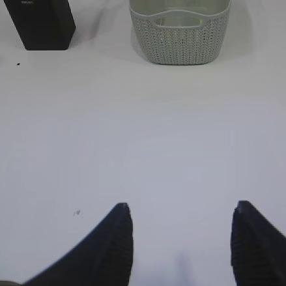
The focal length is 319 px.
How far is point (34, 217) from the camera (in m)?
0.36
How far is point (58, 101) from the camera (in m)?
0.48
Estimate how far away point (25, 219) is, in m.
0.36
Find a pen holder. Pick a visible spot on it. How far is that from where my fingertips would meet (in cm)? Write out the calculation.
Where the fingertips would meet: pixel (180, 211), depth ≈ 12.1 cm
Pen holder: pixel (39, 25), depth ≈ 52.2 cm
Ahead = object depth − fingertip depth = 52.2 − 12.1 = 40.1 cm
Right of the fingertips ≈ -23.2 cm
Down from the fingertips ≈ -21.7 cm
Distance = √(ahead² + right² + down²) = √(40.1² + (-23.2)² + (-21.7)²) = 51.2 cm
